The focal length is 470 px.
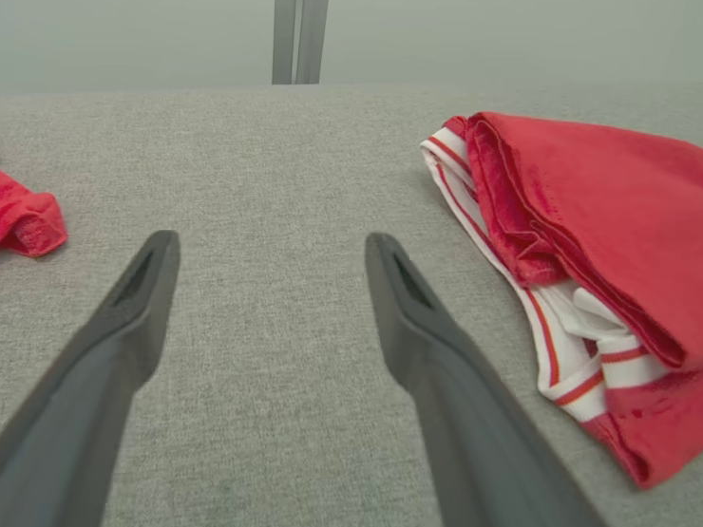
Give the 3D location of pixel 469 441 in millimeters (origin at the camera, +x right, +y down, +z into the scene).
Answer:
(16, 25, 72)

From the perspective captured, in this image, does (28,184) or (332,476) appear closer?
(332,476)

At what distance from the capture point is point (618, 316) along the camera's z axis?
0.204 metres

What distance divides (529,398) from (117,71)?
2.273 ft

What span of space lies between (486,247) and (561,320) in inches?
2.04

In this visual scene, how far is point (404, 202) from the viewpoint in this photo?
28.3cm

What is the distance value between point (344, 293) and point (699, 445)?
143 millimetres

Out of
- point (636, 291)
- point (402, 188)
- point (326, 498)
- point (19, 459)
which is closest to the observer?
point (19, 459)

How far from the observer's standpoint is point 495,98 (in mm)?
435

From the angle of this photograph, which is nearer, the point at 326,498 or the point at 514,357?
the point at 326,498

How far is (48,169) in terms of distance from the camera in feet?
0.852

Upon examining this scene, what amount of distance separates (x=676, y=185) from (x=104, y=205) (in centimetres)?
30.6

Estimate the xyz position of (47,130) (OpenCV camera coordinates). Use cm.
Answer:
(-22.3, -9.8, 29.8)

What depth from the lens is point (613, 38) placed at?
0.852 metres

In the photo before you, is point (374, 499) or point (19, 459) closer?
point (19, 459)

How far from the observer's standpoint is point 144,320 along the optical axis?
0.076 meters

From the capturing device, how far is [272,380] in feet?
0.617

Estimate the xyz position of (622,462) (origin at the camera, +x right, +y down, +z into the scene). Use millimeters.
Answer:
(96, 71, 191)

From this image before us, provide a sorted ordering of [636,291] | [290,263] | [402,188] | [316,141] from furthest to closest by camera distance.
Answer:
[316,141] > [402,188] > [290,263] > [636,291]

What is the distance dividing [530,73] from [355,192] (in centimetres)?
71.1

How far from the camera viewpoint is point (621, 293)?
20.4cm

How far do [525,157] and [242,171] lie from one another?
0.520 feet

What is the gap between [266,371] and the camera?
0.625ft
